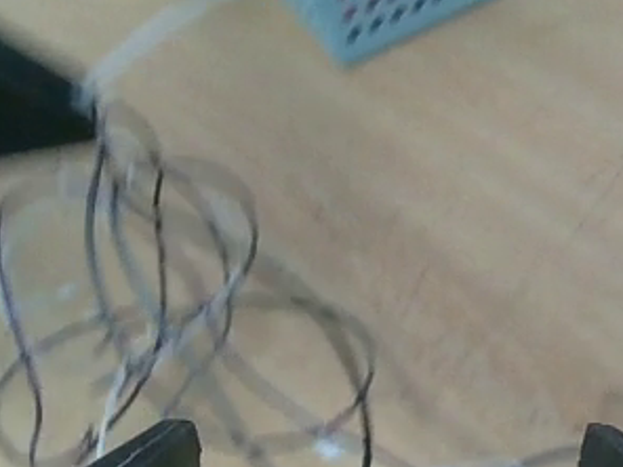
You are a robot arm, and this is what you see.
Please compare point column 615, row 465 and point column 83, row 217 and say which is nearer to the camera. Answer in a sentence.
Between point column 615, row 465 and point column 83, row 217, the one more in the foreground is point column 615, row 465.

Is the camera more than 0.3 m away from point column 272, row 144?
Yes.

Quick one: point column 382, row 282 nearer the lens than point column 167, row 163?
Yes.

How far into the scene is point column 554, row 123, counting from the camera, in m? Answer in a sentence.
The z-distance from the camera to point column 554, row 123 is 0.464 m.

